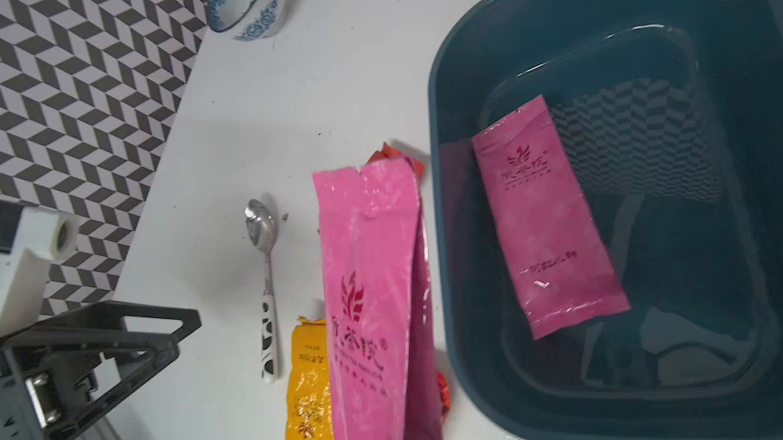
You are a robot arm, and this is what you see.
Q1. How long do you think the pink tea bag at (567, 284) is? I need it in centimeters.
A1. 13.2 centimeters

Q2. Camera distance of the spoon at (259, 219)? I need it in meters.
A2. 0.394 meters

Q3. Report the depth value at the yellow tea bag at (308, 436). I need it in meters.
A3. 0.286 meters

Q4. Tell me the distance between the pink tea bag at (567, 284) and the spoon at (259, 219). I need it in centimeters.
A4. 28.9 centimeters

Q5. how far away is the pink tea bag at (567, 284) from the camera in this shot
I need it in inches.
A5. 8.3 inches

